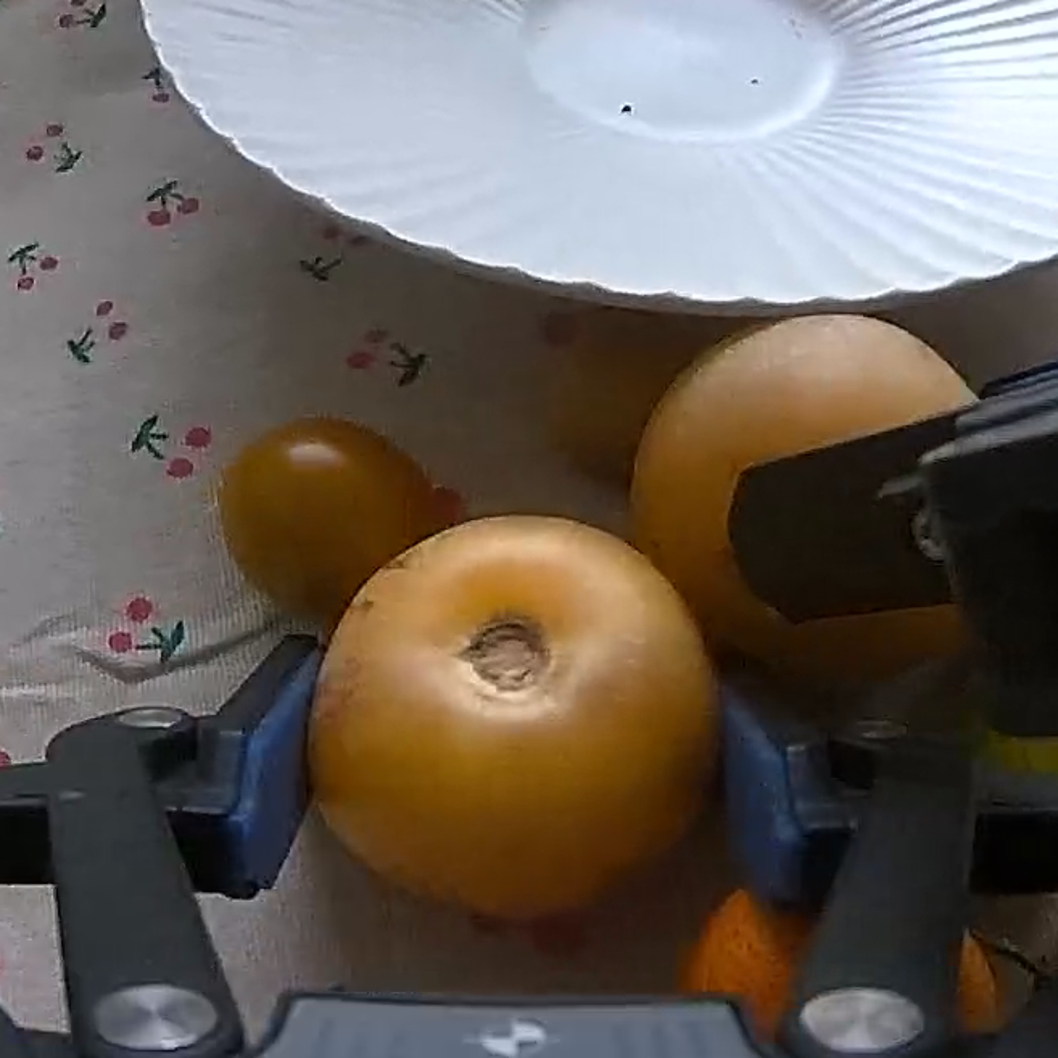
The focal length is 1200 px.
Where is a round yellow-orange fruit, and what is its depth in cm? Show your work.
Pixel: (516, 698)
Edges: (465, 909), (571, 522)
Size in the image = √((571 - 465)² + (909 - 522)²) = 401 px
Real size ≈ 4.5 cm
Depth = focal length × real size / size in the image = 1200 × 4.5 / 401 = 13.5 cm
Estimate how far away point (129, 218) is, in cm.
22.4
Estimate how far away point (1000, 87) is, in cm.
21.3
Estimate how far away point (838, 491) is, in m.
0.119
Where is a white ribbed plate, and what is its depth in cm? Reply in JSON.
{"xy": [596, 0], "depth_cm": 25.4}
